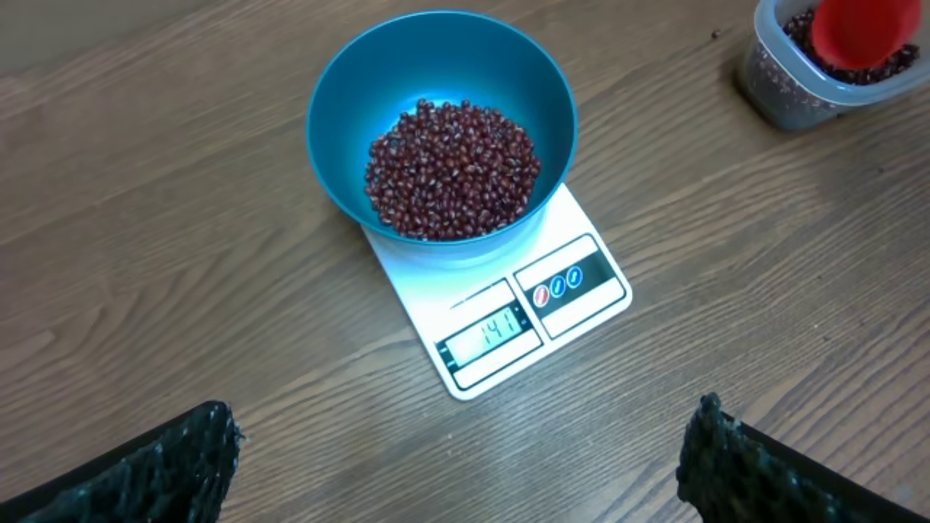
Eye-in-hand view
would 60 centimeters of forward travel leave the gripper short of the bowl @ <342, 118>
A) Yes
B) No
B) No
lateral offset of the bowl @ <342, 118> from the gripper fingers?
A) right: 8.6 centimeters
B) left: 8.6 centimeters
B) left: 8.6 centimeters
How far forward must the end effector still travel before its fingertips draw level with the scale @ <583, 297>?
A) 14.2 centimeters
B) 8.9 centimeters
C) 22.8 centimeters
C) 22.8 centimeters
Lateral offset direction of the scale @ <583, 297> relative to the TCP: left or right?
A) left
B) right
B) right
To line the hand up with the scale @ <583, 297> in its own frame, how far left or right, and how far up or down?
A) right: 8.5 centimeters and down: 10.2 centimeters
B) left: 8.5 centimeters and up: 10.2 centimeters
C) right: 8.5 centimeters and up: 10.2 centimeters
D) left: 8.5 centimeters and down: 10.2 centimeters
A) right: 8.5 centimeters and down: 10.2 centimeters
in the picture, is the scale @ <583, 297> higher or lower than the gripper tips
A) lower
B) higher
B) higher
